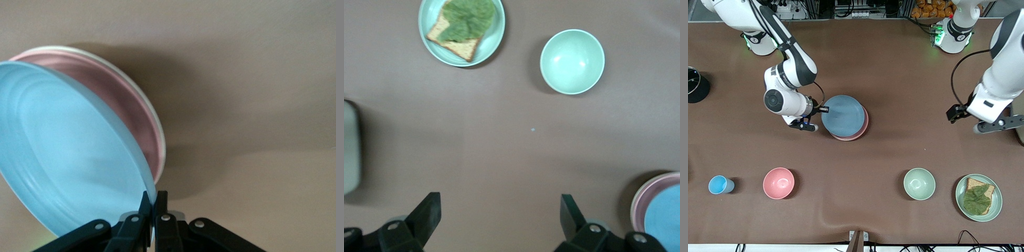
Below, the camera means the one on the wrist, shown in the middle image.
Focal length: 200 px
Question: Can I get the width of the green bowl @ (572, 62), in centimetres? Number only.
Answer: 13.8

Question: Kindly provide the distance between the green bowl @ (572, 62) and the pink plate @ (644, 195). Use centimetres. Number only.
Answer: 36.0

Question: I want to know how far the pink plate @ (644, 195) is from the camera. Use centimetres. Number only.
Answer: 48.0

Question: Distance, the leaf @ (461, 29) to the blue plate @ (665, 220), in centimetres? Number only.
Answer: 64.7

Question: The blue plate @ (665, 220) is how far from the camera, in centimetres? Number only.
Answer: 47.7

